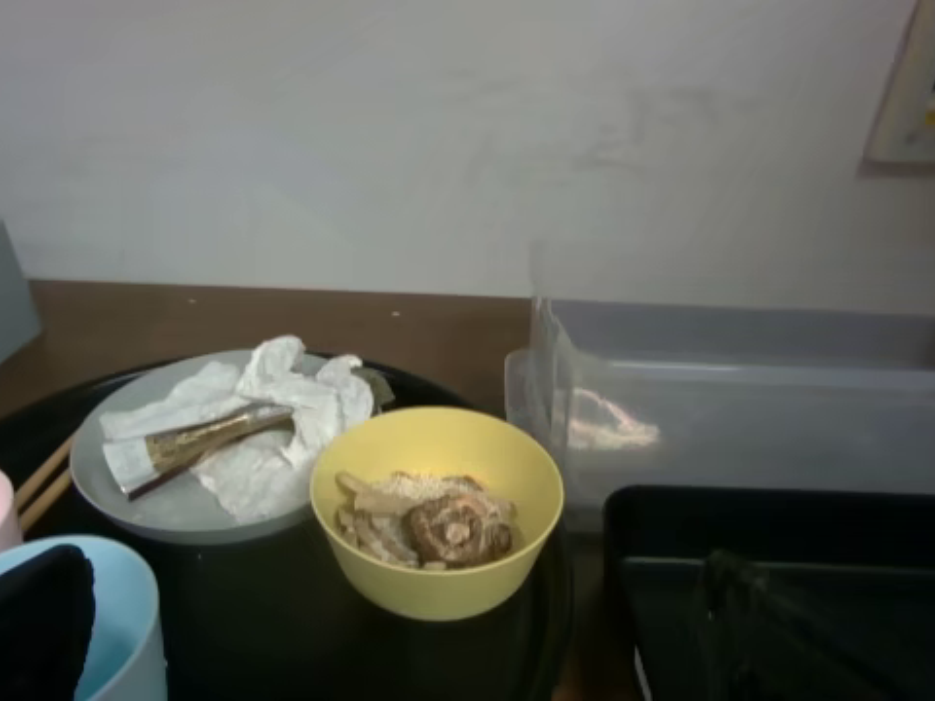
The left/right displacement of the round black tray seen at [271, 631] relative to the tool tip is 5cm to the left.
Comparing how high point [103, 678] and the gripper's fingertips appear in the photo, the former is lower.
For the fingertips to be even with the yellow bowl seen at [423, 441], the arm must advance 23cm.
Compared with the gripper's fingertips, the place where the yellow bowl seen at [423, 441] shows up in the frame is higher.
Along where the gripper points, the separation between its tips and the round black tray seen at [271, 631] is 13cm.
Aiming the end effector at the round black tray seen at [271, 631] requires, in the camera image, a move down.
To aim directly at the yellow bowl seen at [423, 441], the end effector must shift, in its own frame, down.
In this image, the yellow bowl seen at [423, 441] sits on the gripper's right.
